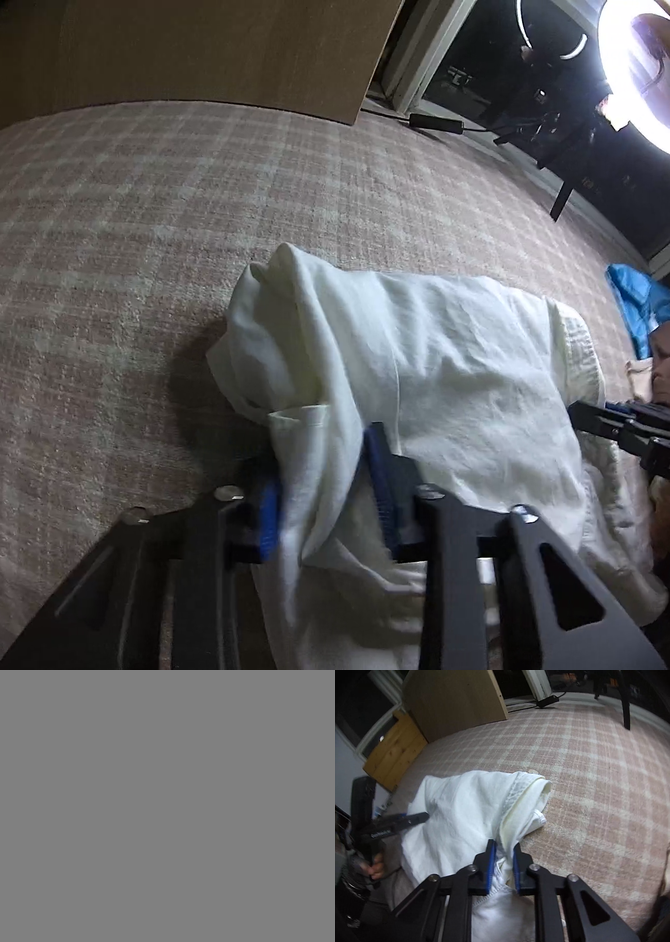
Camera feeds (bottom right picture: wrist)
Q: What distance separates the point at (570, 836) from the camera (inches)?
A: About 5.1 in.
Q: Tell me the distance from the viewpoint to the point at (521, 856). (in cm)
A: Close to 9.4 cm.
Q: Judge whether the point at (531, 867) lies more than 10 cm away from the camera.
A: no
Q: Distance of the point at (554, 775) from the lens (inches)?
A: 6.9 in or so.
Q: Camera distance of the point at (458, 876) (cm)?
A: It's 6.8 cm away.
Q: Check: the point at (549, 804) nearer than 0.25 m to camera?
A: yes
